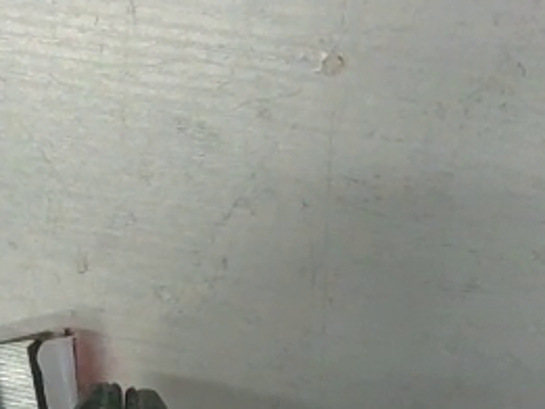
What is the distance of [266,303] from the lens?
0.536ft

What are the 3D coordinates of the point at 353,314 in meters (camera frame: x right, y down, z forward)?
(0.016, 0.022, 0.164)

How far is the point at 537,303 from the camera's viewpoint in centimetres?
16.4

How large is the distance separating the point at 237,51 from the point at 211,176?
24mm

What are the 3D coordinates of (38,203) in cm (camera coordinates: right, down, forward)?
(-4.7, 0.0, 16.1)

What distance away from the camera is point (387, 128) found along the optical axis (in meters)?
0.162

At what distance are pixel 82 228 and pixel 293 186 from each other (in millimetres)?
42

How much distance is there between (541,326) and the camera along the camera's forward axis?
0.165 meters

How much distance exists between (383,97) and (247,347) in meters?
0.054

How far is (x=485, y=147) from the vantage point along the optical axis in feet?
0.535

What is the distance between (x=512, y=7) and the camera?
0.162m

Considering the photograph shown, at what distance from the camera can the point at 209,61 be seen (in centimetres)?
16.1

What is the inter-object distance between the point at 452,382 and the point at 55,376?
0.258 ft

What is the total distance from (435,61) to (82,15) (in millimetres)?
67

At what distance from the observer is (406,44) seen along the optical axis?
0.531 feet

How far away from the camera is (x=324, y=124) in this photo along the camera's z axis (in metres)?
0.162

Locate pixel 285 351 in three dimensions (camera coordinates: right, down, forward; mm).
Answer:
(2, 29, 164)
